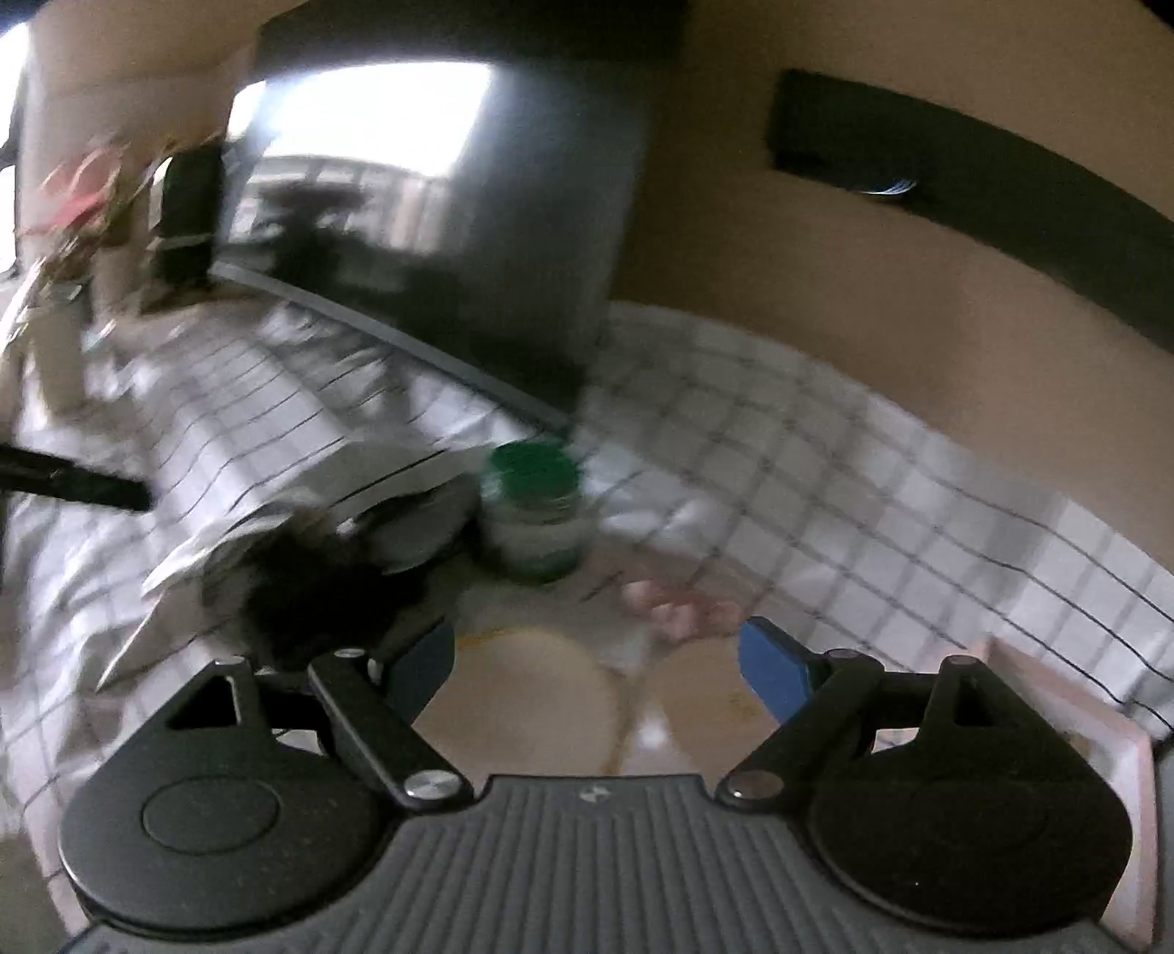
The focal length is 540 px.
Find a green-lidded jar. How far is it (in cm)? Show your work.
Pixel: (536, 528)
Edge pixels: (534, 440), (536, 581)
Span in the image = √((536 - 534)² + (581 - 440)²) = 141 px
Actual span ≈ 9.2 cm
Distance from the camera = focal length · actual span / span in the image = 540 · 9.2 / 141 = 35.2 cm
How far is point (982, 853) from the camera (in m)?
0.036
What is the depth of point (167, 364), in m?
0.453
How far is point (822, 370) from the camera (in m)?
0.339
